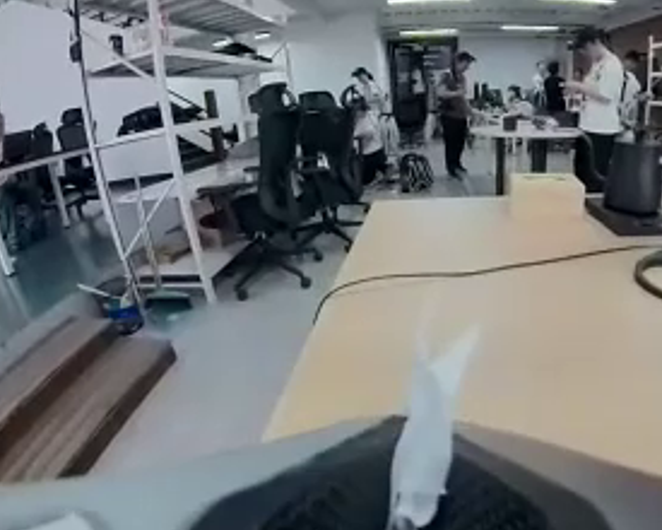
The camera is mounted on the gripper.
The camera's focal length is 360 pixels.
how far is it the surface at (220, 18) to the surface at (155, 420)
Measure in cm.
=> 277.0 centimetres.
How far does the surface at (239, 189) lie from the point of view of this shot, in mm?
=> 2242 millimetres.
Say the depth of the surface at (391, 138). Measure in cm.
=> 454.2 centimetres.
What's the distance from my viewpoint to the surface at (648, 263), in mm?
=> 444 millimetres.
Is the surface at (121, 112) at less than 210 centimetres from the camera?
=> No.
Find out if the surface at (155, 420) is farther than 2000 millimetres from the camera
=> No.
